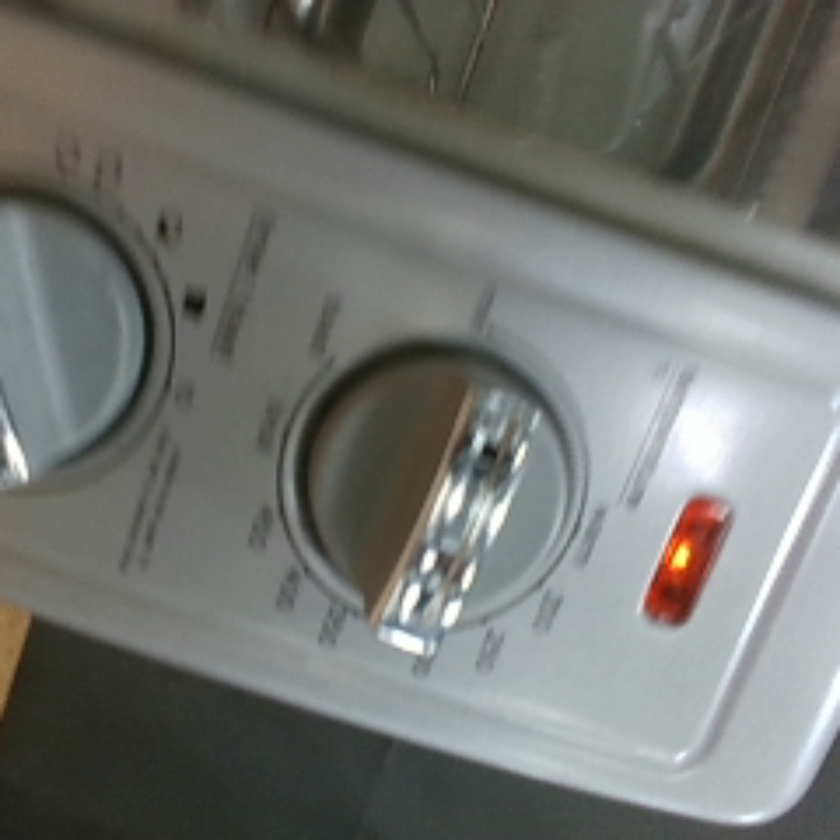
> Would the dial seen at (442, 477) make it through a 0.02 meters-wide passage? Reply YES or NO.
NO.
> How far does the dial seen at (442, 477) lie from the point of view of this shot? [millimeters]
About 128 millimeters.
